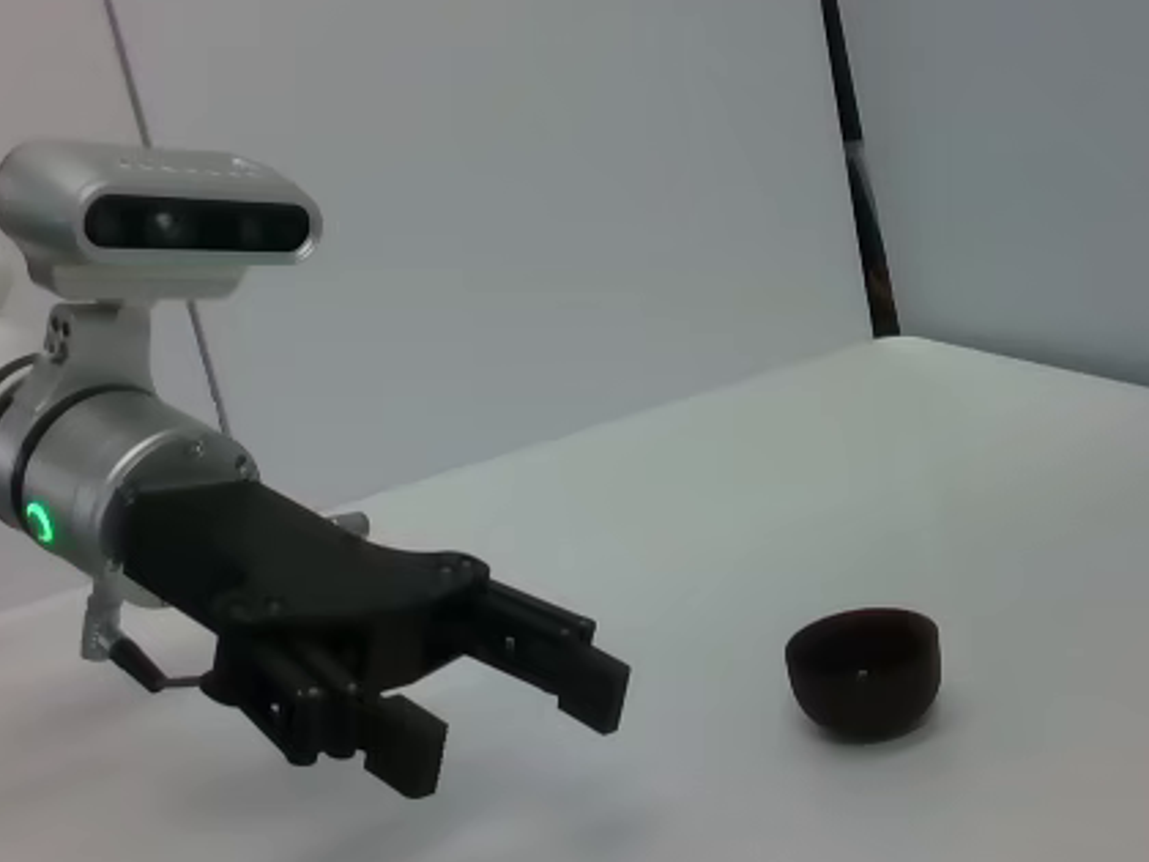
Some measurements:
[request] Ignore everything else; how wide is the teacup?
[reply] 0.048 metres
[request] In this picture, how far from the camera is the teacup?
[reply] 0.564 metres
